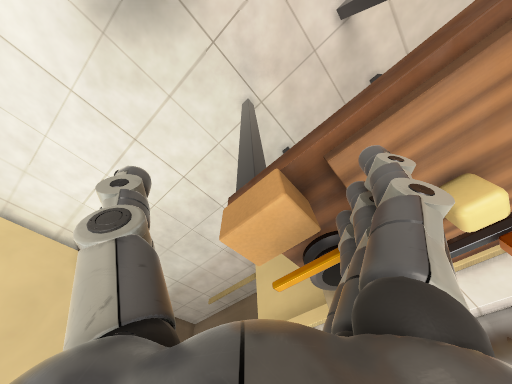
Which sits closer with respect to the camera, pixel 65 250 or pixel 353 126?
pixel 353 126

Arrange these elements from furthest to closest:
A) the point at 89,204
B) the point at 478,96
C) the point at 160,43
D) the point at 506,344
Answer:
the point at 89,204 > the point at 160,43 > the point at 506,344 > the point at 478,96

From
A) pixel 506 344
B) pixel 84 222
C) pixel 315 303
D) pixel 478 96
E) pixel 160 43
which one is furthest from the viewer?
pixel 160 43

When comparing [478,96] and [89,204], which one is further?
[89,204]

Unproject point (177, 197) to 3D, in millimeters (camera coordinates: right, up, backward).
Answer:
(-522, -37, -1286)

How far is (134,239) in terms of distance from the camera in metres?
0.09

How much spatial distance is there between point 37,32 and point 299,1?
1.08 metres

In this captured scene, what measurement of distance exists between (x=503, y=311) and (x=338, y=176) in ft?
1.88

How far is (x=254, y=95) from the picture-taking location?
3.167 ft

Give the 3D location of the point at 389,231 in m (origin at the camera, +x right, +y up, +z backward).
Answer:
(0.044, -0.013, -0.063)

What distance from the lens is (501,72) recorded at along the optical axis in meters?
0.18

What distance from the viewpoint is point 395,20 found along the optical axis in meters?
0.83

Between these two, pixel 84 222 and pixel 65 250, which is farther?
pixel 65 250

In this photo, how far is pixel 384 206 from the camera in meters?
0.08

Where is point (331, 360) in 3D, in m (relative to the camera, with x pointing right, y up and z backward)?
(0.011, -0.025, -0.028)

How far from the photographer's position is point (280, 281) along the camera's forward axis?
0.22 metres

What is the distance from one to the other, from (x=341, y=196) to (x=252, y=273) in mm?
1710

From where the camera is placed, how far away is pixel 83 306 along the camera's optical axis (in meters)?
0.06

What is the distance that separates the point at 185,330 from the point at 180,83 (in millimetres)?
2487

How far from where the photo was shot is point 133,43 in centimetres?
83.0

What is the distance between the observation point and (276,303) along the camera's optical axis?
32.50 inches

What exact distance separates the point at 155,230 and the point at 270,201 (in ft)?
4.86

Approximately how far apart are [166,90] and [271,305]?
1.10 metres
